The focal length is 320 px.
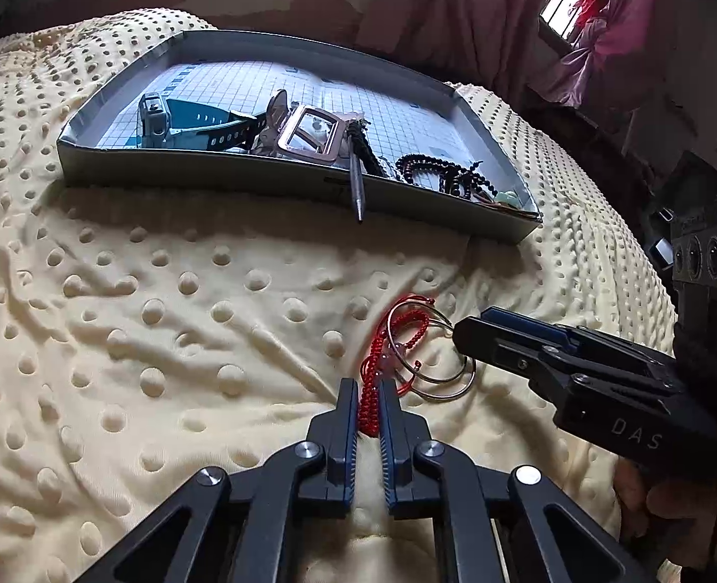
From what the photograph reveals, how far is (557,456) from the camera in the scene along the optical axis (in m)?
0.110

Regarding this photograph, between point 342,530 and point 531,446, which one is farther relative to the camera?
point 531,446

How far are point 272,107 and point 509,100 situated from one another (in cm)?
112.7

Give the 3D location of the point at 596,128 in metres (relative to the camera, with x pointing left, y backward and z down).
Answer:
(-0.873, -0.799, -0.625)

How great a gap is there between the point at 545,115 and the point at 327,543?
4.700 ft

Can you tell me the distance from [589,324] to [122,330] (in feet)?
0.925

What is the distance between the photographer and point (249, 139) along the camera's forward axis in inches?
6.85

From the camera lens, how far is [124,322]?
0.099 metres

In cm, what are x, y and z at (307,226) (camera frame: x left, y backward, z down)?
(2.7, -16.3, -3.4)

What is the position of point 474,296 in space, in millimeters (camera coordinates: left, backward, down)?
(-68, -178, 3)

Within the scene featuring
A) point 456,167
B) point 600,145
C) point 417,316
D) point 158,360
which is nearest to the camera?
point 158,360

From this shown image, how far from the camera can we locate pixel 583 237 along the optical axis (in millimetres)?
292

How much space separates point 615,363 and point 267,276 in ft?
0.591

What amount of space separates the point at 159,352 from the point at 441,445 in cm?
10.0

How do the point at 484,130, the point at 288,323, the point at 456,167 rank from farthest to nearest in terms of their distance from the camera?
1. the point at 484,130
2. the point at 456,167
3. the point at 288,323

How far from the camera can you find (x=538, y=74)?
0.921m

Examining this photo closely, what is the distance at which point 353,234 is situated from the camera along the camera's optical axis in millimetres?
171

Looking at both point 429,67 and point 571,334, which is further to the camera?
point 429,67

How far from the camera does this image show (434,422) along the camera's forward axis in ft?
0.379

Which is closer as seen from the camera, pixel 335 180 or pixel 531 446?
pixel 531 446

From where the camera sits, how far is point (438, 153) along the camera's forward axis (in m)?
0.271

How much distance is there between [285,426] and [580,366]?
0.110m

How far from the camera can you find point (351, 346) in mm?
127
